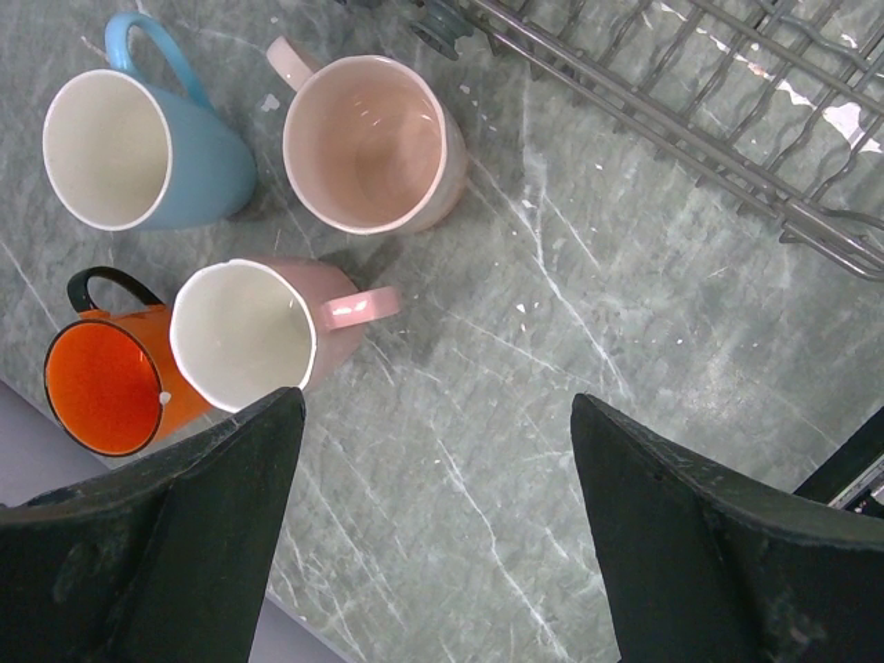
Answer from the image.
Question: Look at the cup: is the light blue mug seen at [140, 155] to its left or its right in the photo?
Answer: left

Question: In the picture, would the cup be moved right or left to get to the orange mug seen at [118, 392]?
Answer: left

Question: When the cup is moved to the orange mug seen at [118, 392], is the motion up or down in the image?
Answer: down

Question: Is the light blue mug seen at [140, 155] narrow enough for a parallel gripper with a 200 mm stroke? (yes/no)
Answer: yes

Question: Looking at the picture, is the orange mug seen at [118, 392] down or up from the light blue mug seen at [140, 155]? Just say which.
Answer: down

